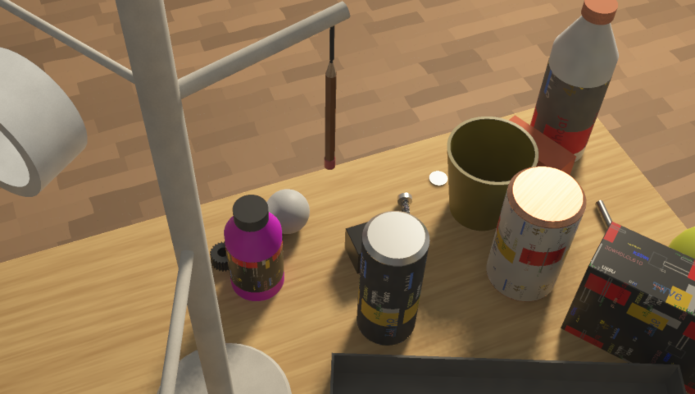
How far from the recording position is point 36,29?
6.861 ft

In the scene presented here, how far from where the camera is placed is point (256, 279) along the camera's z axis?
2.427 feet

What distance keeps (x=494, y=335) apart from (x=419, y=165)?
0.208 m

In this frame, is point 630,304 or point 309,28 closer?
point 309,28

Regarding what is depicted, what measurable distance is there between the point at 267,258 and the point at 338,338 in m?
0.098

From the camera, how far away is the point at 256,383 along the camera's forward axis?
70.2 centimetres

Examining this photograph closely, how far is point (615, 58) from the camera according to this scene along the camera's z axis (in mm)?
786

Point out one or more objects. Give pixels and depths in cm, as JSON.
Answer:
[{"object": "coin", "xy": [438, 178], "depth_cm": 86.3}, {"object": "cup", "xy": [488, 161], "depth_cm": 83.5}]

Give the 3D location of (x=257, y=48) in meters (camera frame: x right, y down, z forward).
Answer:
(-0.046, -0.075, 0.425)

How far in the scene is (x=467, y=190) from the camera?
0.772m

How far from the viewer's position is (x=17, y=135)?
21.39 inches

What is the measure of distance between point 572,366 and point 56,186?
1357 millimetres

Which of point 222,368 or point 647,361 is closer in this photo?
point 222,368

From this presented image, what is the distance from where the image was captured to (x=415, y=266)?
0.649m

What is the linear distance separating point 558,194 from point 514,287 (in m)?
0.105

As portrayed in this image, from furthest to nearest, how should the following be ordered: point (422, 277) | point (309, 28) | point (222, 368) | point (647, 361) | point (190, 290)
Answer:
1. point (647, 361)
2. point (422, 277)
3. point (222, 368)
4. point (190, 290)
5. point (309, 28)

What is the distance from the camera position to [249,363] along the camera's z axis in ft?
2.342

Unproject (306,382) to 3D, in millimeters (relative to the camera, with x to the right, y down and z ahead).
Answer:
(-36, 159, 720)
